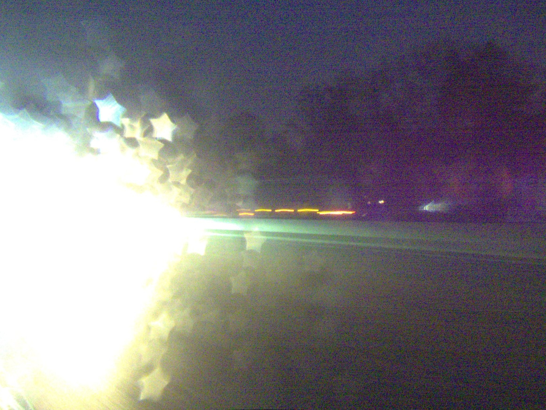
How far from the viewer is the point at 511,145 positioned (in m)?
38.5

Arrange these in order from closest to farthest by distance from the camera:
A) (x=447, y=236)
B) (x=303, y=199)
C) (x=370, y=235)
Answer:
(x=447, y=236)
(x=370, y=235)
(x=303, y=199)

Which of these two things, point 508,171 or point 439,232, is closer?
point 439,232

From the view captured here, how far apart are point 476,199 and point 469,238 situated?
2731 centimetres

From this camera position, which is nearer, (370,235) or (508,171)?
(370,235)

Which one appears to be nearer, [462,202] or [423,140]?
[462,202]

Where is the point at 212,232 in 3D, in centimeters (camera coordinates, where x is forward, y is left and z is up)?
(1898, 338, -149)

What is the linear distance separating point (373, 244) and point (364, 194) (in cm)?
1698

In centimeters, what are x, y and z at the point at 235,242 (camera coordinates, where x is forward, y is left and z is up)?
(1531, 168, -162)

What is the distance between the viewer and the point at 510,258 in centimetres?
976

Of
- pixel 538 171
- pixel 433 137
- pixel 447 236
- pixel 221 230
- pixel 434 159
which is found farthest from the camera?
pixel 433 137

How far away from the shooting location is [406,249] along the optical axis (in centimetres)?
1167

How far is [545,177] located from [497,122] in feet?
58.9

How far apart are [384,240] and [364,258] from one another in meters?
2.85

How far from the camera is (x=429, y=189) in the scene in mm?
39359

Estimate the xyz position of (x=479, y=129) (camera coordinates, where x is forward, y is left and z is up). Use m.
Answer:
(49.19, -29.51, 10.48)

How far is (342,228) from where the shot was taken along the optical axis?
44.7 feet

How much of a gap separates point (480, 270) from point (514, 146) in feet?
125

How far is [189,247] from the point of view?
13.3 metres

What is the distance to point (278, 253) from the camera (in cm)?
1128

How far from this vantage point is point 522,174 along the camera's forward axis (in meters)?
34.8

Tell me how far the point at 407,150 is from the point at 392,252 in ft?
127

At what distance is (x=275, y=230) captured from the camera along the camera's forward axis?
16.0 meters
